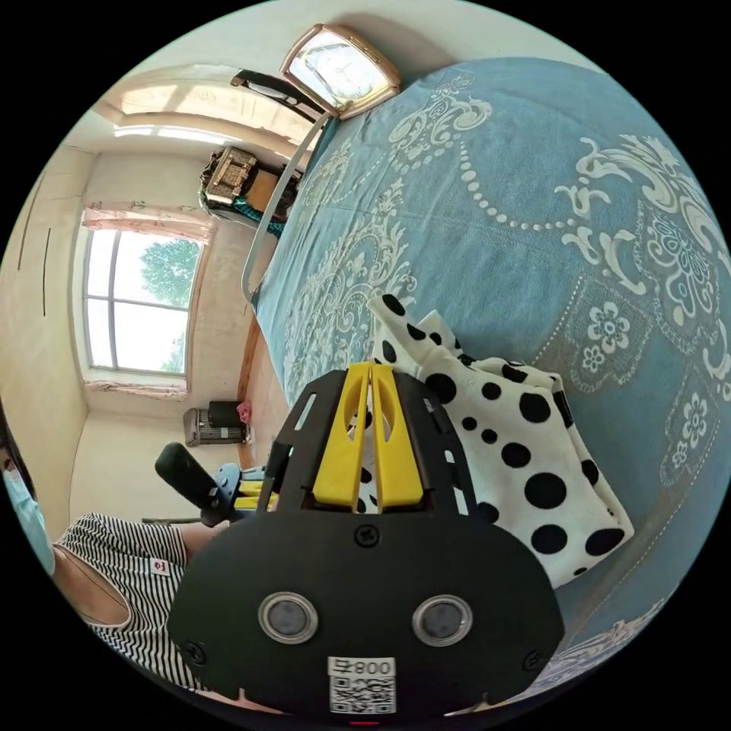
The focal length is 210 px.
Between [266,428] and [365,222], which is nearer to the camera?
[365,222]

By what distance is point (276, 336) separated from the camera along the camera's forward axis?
2.532ft

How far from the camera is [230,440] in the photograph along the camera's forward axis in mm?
4155

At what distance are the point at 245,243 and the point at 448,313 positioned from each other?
412.0 centimetres

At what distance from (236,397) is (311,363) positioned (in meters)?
5.018

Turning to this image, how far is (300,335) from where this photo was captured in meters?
0.611

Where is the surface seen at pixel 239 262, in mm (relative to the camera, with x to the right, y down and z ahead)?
(-2285, -1963, 3090)

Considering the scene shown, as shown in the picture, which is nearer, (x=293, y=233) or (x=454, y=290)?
(x=454, y=290)

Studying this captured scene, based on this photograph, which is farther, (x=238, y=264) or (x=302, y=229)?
(x=238, y=264)

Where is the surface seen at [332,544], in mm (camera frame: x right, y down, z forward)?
(-9, 43, 43)

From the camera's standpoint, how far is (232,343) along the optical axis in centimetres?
382.2

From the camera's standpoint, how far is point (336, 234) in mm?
524

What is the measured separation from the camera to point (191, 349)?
3.365m

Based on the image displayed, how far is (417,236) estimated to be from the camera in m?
0.319

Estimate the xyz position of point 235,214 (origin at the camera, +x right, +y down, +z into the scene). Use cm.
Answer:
(-182.2, -217.9, 210.9)

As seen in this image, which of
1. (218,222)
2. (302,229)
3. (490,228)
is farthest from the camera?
(218,222)

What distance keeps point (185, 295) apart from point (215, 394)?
2.293 m

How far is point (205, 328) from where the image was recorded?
3346 mm

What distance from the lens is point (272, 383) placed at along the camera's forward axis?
10.555 feet

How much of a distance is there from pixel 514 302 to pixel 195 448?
5641 millimetres

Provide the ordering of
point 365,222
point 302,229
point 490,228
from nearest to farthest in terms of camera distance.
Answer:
1. point 490,228
2. point 365,222
3. point 302,229

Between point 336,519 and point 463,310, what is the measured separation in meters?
0.274

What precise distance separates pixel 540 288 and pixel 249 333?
4542mm
